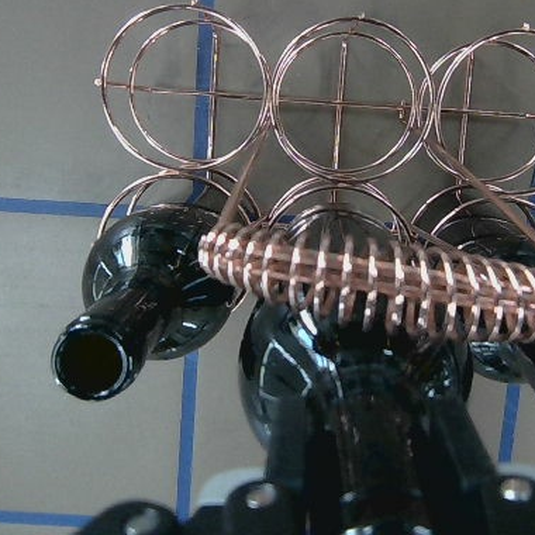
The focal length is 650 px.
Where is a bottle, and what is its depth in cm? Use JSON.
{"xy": [155, 306], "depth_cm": 24.1}
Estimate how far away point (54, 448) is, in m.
0.48
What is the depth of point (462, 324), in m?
0.14
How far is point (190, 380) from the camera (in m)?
0.48
